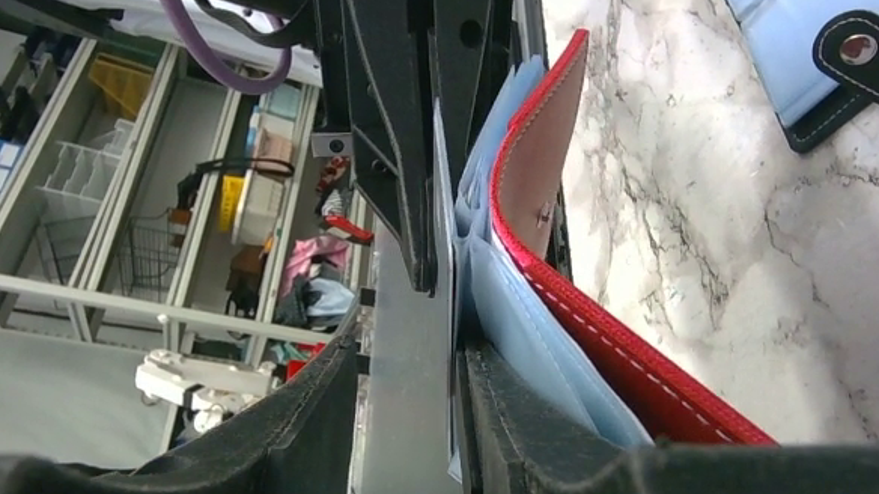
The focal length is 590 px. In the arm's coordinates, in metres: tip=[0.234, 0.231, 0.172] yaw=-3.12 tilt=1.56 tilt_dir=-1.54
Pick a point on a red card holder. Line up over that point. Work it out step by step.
Red card holder: at (673, 405)
Where the gripper would land: (861, 435)
Gap right in the image ≈ 0.047 m, after correcting for the viewing angle (in raw pixels, the point is left of the landing spot)
Gap up in the image ≈ -0.033 m, after correcting for the viewing angle (in raw pixels, the point is above the landing spot)
Image right, in the arm's axes = (cos(yaw), sin(yaw)) = (cos(-3.12), sin(-3.12)) = (-1.000, -0.022)
Image up, in the arm's axes = (-sin(yaw), cos(yaw)) = (0.022, -1.000)
Move = gap right × image right + gap up × image up = 0.047 × (-1.000, -0.022) + (-0.033) × (0.022, -1.000) = (-0.048, 0.032) m
Goal = tip + move = (0.234, 0.231) + (-0.048, 0.032) = (0.186, 0.263) m
Distance to move = √((-0.048)² + 0.032²) = 0.058 m
Lined up already (within 0.02 m)? 0.058 ≥ 0.02, so no
